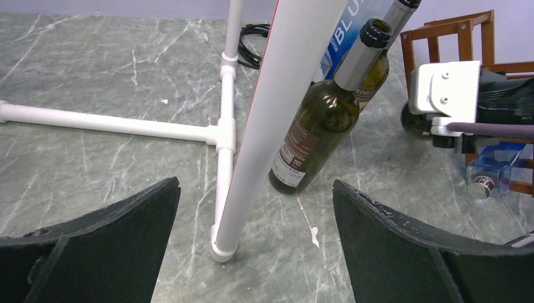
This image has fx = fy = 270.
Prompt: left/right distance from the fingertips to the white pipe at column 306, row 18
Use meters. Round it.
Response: For the white pipe at column 306, row 18: 0.02 meters right.

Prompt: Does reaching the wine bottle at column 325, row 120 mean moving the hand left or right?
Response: From what I can see, right.

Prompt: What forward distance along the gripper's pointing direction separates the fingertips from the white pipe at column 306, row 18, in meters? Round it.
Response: The white pipe at column 306, row 18: 0.02 meters.

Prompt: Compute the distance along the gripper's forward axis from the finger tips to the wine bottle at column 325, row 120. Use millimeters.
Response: Around 156 millimeters forward.

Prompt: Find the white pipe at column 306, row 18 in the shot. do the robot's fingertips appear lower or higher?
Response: In the shot, the robot's fingertips appear lower than the white pipe at column 306, row 18.

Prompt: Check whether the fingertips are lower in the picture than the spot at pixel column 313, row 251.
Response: No.

